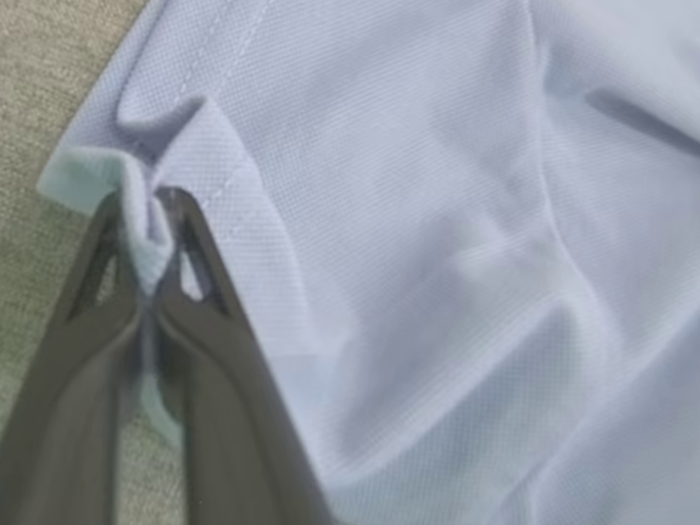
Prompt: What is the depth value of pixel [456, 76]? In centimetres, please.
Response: 17.7 centimetres

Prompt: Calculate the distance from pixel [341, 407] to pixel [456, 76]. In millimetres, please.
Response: 81 millimetres

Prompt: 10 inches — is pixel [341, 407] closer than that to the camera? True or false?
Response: true

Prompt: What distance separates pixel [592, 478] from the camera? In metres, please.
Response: 0.193 metres

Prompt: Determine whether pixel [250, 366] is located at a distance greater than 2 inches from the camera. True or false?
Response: true

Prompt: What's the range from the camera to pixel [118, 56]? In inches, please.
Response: 5.2 inches

